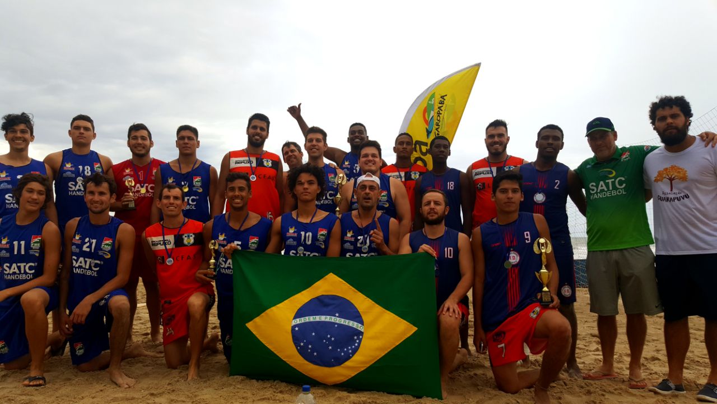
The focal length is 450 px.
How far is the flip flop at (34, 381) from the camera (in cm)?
486.3
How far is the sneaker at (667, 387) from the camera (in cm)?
478.1
